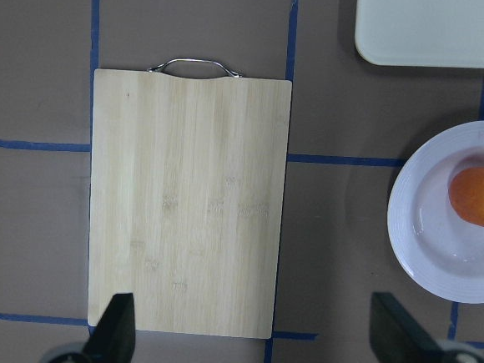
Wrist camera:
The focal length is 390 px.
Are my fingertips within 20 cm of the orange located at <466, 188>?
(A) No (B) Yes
A
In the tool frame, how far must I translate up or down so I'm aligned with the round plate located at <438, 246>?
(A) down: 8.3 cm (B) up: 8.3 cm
A
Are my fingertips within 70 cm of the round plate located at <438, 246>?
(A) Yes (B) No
A
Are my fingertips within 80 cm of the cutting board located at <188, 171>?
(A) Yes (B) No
A
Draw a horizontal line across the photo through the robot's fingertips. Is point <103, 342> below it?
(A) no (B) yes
B
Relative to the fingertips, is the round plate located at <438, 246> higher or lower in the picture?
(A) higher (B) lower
A
